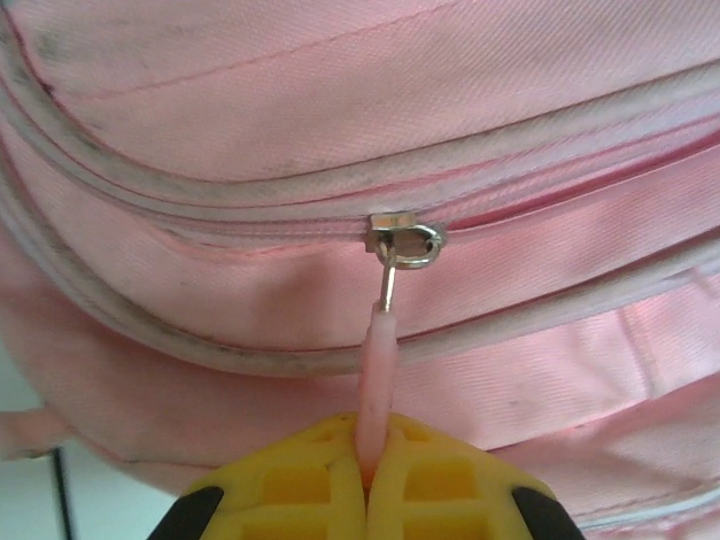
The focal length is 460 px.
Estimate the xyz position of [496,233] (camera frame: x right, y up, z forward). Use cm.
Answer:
(3.1, 0.8, 10.4)

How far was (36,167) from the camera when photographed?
105 millimetres

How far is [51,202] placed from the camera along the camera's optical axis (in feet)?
0.353

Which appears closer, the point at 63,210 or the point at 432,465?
the point at 432,465

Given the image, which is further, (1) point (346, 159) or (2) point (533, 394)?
(2) point (533, 394)

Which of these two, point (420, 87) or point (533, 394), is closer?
point (420, 87)

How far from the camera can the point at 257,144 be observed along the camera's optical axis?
95 mm

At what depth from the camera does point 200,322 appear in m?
0.112

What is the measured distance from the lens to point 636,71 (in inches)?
3.40

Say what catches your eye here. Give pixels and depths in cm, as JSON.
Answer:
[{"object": "metal slider", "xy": [404, 238], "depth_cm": 9.6}]

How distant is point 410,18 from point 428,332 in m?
0.068

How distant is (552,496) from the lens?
6.4 cm

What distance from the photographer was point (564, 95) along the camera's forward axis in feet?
0.287

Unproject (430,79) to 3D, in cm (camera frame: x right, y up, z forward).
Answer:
(1.4, 3.7, 8.9)

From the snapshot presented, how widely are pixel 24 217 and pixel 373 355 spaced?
3.58 inches

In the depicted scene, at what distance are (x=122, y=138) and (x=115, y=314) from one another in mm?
43

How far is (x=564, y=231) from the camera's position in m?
0.102
